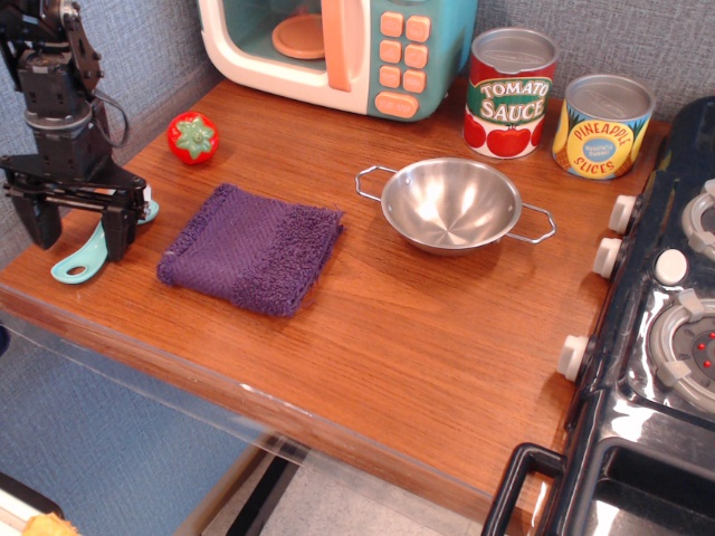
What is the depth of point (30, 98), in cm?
41.0
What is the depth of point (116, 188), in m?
0.452
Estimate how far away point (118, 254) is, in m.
0.483
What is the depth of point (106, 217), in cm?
46.1
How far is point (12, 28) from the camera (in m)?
0.363
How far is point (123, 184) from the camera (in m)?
0.453
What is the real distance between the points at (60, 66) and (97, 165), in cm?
8.0
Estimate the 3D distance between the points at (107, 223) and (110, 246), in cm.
2.1
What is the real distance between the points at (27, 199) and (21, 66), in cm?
9.9
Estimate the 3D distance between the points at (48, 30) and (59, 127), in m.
0.069
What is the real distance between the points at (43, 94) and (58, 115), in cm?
1.5
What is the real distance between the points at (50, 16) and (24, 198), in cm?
14.7
